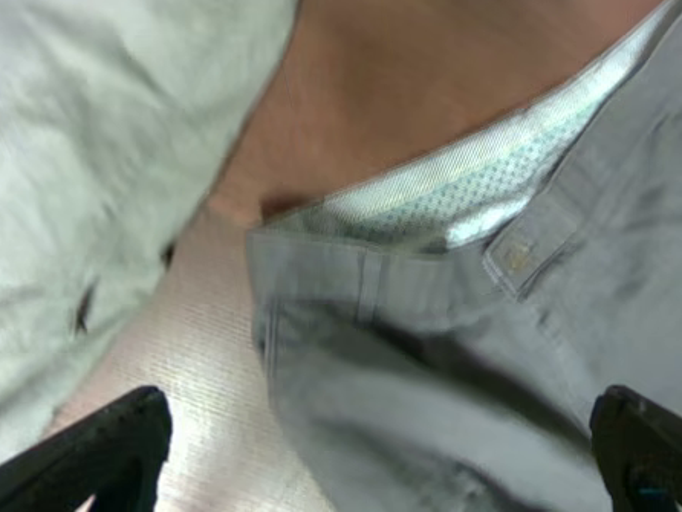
Question: Please find the distance between the grey cloth at (672, 280) and the gripper's fingertips. I need it in centimeters. Number only.
Answer: 35.4

